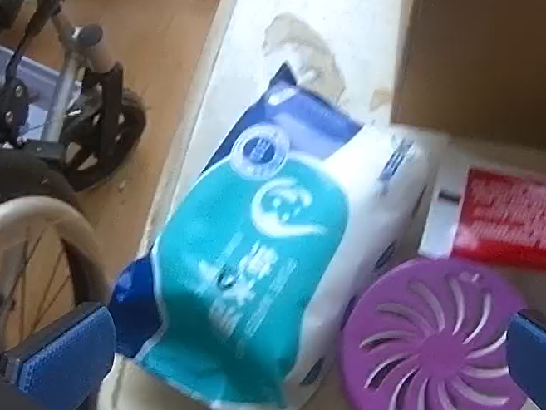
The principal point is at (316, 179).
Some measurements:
Give three numbers, x, y, z, in cm: the position of the wipes pack relative to the camera, with axes x right, y down, z forward.
=> (-2.9, 4.0, 18.6)
